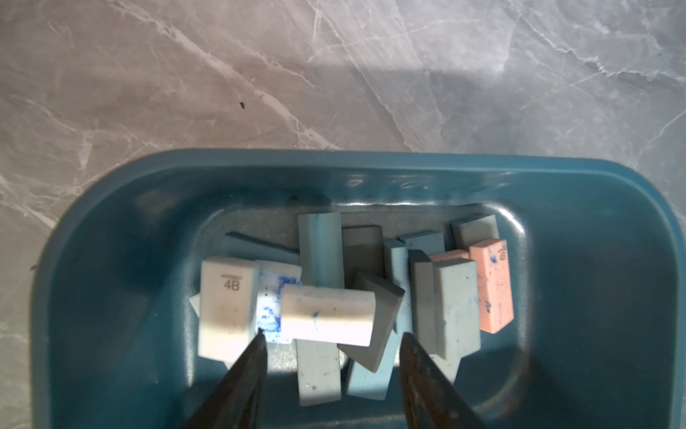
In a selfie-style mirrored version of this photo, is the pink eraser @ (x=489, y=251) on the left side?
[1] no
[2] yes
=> 2
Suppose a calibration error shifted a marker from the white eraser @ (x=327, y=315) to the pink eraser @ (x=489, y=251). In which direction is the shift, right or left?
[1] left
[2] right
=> 2
